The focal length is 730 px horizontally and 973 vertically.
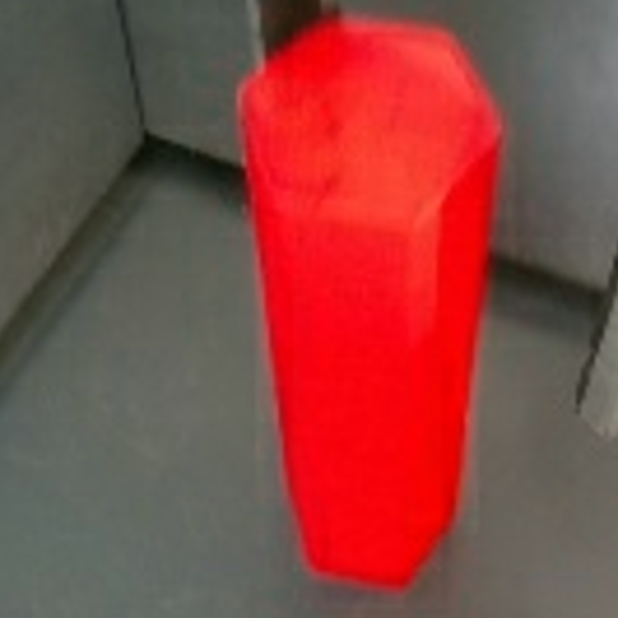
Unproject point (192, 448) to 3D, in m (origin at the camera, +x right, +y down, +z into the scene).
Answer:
(-0.035, 0.032, 0.226)

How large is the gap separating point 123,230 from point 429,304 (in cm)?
17.2

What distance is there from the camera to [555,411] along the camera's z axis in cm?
22.3

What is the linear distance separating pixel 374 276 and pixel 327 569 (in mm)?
87

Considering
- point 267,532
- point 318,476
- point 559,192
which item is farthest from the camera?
point 559,192

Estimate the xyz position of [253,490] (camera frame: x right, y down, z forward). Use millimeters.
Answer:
(-16, 40, 216)

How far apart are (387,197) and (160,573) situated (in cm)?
11.8

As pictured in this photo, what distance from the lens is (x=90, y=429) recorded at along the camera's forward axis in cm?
23.2

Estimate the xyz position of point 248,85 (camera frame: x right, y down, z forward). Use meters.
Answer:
(-0.011, -0.033, 0.146)

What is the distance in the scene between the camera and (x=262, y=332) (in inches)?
9.81

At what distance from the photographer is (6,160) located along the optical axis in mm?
256

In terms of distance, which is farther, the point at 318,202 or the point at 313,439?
the point at 313,439

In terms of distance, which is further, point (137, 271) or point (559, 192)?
point (137, 271)

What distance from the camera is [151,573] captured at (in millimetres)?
205

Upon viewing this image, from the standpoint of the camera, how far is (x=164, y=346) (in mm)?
249

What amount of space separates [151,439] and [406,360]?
0.111 meters

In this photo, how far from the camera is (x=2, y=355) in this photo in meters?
0.252

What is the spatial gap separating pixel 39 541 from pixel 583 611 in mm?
153

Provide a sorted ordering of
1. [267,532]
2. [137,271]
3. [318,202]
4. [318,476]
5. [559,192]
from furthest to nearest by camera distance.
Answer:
1. [137,271]
2. [559,192]
3. [267,532]
4. [318,476]
5. [318,202]

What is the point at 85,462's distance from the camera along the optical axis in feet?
0.742

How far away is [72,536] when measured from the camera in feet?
0.697

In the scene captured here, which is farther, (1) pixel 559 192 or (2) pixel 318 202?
(1) pixel 559 192

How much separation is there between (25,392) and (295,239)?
0.144 m
